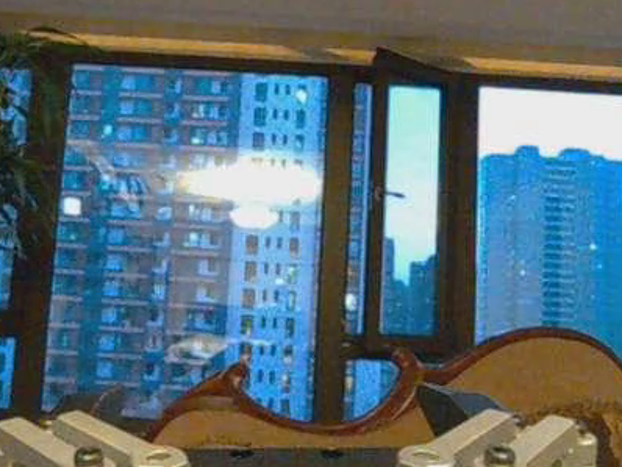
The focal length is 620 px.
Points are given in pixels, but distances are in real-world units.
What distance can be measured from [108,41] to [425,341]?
1.961 meters

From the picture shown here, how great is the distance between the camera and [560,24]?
2427 mm

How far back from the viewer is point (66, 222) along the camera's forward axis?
267.3cm

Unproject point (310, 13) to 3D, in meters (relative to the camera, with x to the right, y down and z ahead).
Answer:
(-0.009, -0.836, 2.375)

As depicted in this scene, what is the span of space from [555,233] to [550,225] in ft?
0.137

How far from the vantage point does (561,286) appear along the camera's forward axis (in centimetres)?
295.3

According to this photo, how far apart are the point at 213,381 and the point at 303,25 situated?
1440 mm

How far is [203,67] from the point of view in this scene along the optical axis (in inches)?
111.96

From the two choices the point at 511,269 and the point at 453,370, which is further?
the point at 511,269

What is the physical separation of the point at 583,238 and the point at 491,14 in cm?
119.8

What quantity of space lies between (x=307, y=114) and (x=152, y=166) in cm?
75.5

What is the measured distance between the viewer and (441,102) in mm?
2959

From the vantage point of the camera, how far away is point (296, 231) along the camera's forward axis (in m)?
2.835

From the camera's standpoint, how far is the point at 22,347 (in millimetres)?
2583

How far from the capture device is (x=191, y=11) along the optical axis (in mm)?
2375

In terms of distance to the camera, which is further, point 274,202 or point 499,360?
point 274,202

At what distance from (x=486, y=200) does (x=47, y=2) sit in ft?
6.784

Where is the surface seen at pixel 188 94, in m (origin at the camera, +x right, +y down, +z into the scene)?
(-0.571, -0.643, 2.820)

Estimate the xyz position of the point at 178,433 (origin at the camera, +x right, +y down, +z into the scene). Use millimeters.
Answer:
(-416, 630, 1885)

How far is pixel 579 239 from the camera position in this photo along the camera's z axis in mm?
2992

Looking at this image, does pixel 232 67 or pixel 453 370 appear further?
pixel 232 67
